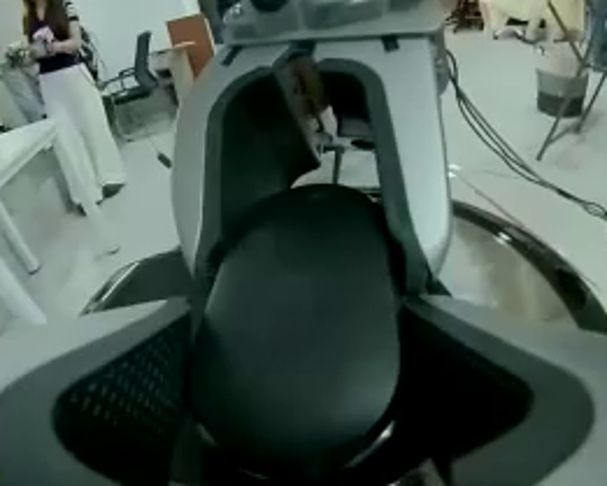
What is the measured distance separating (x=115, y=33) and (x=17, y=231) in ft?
9.005

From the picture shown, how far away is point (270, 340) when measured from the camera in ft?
0.336

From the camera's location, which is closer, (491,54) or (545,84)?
(545,84)

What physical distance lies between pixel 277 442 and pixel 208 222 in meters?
0.070

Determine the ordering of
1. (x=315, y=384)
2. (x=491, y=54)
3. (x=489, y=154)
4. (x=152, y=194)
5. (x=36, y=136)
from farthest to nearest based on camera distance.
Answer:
(x=491, y=54), (x=152, y=194), (x=489, y=154), (x=36, y=136), (x=315, y=384)

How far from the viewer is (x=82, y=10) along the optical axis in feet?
9.257

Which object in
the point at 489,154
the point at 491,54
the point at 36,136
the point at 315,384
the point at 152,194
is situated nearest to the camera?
the point at 315,384

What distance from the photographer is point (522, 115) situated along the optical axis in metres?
2.074

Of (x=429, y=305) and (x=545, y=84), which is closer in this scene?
(x=429, y=305)

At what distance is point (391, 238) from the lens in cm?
10.4

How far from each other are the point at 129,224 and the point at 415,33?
2153mm

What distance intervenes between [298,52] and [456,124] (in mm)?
2379

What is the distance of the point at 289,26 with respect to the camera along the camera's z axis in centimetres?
13.2

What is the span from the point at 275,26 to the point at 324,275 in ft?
0.350

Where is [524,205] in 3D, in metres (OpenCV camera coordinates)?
(1.003, -0.118, 1.472)

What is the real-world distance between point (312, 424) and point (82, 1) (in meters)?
4.385

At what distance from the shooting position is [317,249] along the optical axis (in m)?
0.113

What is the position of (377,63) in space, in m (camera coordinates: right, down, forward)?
(0.029, -0.067, 0.120)

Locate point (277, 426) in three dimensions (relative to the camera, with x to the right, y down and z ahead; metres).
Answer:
(-0.007, 0.050, 0.096)

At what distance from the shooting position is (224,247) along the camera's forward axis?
11.7cm

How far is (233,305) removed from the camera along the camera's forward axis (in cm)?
10.8

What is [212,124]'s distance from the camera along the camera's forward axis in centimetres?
13.0

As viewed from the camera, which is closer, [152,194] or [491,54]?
[152,194]
